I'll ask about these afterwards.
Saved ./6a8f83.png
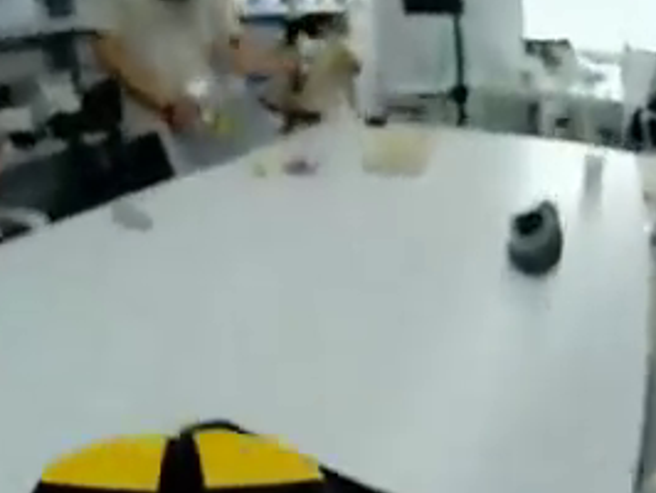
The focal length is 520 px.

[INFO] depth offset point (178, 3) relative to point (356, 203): 0.23 m
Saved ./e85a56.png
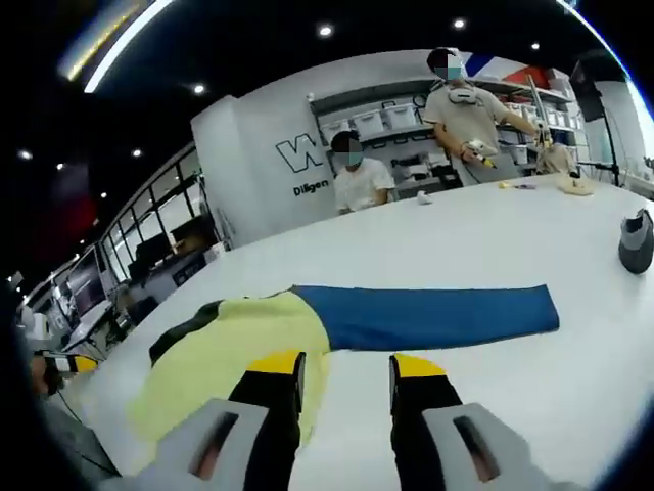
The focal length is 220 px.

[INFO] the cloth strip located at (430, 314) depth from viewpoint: 0.27 m
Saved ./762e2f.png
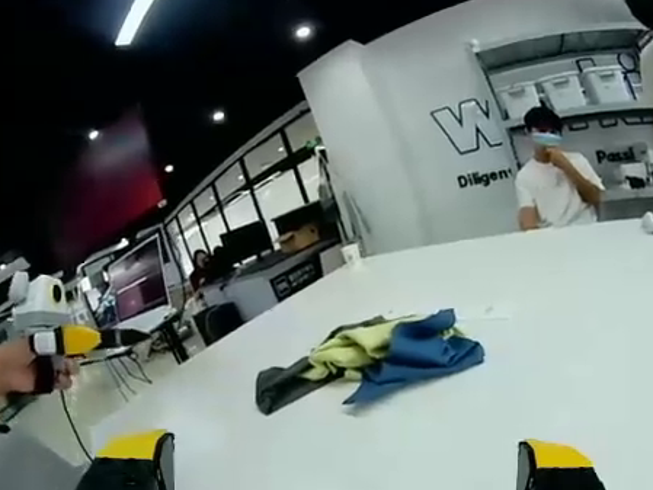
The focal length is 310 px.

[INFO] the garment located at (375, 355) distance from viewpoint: 0.38 m
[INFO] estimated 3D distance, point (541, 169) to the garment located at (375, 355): 1.45 m
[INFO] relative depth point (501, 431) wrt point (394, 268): -0.76 m
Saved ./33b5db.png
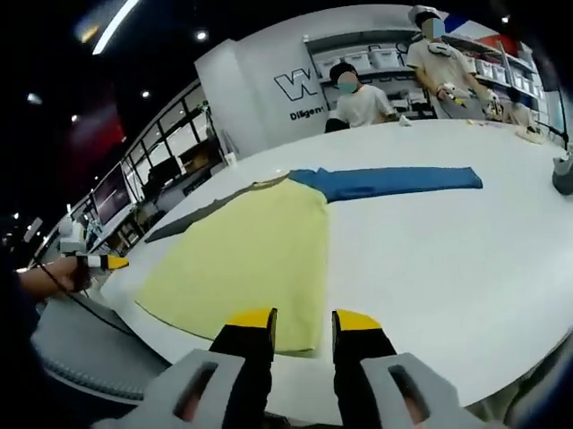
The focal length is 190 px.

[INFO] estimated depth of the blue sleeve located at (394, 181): 0.31 m
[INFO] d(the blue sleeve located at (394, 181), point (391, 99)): 2.70 m
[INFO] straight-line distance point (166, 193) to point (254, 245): 2.57 m
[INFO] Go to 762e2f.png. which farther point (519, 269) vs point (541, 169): Point (541, 169)
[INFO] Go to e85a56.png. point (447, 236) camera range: 0.49 m
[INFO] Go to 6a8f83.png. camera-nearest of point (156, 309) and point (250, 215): Point (156, 309)
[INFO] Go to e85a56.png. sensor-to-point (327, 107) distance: 2.08 m
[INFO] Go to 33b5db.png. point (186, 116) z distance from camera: 3.19 m
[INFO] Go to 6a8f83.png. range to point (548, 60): 3.62 m
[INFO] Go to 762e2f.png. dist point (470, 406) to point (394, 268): 0.72 m
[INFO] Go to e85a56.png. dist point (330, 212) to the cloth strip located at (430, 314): 2.62 m
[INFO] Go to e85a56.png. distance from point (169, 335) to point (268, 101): 2.99 m
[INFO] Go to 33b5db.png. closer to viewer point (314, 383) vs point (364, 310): Point (314, 383)
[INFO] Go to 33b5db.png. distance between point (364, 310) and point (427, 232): 0.13 m
